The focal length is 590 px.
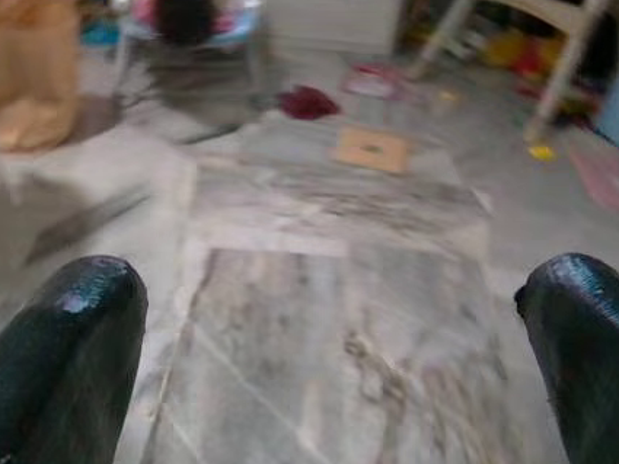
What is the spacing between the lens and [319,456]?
96.1cm

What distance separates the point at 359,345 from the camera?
3.789ft

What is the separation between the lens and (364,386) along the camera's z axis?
1082mm

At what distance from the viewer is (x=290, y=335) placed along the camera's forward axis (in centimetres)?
115.3

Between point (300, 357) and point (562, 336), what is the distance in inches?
41.39

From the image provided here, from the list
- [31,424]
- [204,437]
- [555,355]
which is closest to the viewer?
[31,424]

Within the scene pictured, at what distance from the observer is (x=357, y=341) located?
116.4cm

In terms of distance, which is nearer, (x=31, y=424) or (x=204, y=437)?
(x=31, y=424)

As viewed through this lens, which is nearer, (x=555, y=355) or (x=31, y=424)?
(x=31, y=424)

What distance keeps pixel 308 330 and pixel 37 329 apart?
111.5 centimetres

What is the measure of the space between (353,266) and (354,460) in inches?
18.71

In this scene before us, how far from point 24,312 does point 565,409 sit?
0.260 ft

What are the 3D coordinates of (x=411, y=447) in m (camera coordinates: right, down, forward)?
(0.174, 0.368, 0.995)

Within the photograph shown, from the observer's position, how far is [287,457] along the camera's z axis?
3.122 feet

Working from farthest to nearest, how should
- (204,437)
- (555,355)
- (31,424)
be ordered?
(204,437)
(555,355)
(31,424)

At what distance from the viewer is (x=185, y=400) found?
3.307 feet

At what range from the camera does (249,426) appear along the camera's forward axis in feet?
3.23

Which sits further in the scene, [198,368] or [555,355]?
[198,368]

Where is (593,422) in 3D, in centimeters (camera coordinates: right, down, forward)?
(4.0, 2.7, 8.2)

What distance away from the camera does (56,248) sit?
49.77 inches

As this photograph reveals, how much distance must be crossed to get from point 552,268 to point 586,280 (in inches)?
0.39

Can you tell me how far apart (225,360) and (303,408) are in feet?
0.57

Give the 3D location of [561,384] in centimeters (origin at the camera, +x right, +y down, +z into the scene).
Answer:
(3.9, 2.3, 9.0)
